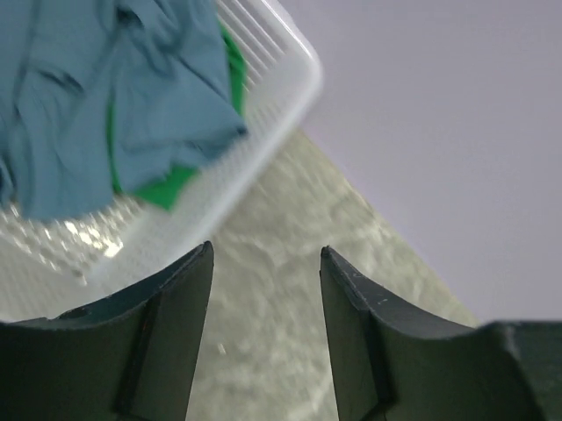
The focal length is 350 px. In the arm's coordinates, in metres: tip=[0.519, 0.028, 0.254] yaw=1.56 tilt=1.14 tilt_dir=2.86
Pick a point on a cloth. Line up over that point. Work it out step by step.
Cloth: at (161, 193)
Spot straight below the gripper: (158, 265)
Error right in the image ≈ -0.012 m
Error up in the image ≈ 0.065 m
Image right, in the arm's axes = (cos(yaw), sin(yaw)) = (cos(1.56), sin(1.56)) = (0.011, 1.000)
Image up, in the arm's axes = (-sin(yaw), cos(yaw)) = (-1.000, 0.011)
Move = error right × image right + error up × image up = -0.012 × (0.011, 1.000) + 0.065 × (-1.000, 0.011) = (-0.065, -0.011) m
Goal = tip + move = (0.519, 0.028) + (-0.065, -0.011) = (0.454, 0.017) m
Length of the move = √((-0.065)² + (-0.011)²) = 0.066 m
Lined up before moving (within 0.02 m)? 0.066 ≥ 0.02, so no
